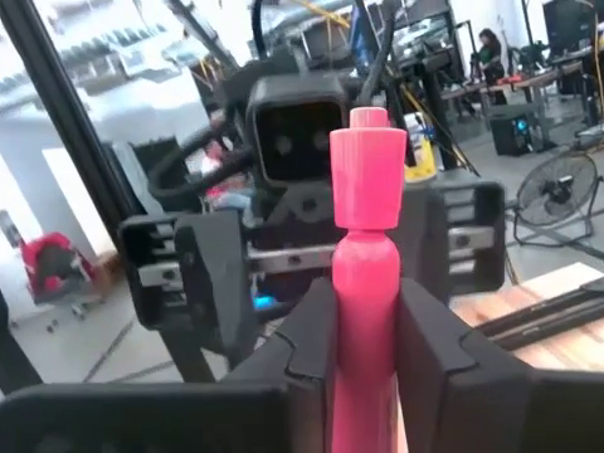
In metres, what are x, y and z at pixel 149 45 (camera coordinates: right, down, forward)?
(-1.803, -2.134, 4.876)

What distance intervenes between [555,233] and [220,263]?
10.469ft

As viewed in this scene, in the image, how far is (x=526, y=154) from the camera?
4754mm

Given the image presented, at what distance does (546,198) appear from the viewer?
2617mm

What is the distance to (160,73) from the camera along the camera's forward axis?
545.9 centimetres

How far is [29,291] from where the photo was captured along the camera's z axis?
501.8 cm

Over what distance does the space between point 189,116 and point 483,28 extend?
13.630 feet

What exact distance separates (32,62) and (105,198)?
0.621ft

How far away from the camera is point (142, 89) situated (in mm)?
5485

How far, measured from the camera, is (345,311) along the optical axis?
0.094 meters

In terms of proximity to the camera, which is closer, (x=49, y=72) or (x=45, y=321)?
(x=49, y=72)

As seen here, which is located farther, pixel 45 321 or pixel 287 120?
pixel 45 321

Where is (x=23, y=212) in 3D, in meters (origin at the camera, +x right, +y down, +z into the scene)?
(-3.466, -0.178, 5.176)

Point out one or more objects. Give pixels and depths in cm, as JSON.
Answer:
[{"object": "pink marker", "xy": [370, 165], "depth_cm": 9.1}]

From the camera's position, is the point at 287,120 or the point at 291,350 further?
the point at 287,120

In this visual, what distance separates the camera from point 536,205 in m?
2.679

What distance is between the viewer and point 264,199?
0.663 feet

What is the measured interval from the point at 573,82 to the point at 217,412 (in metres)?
5.694
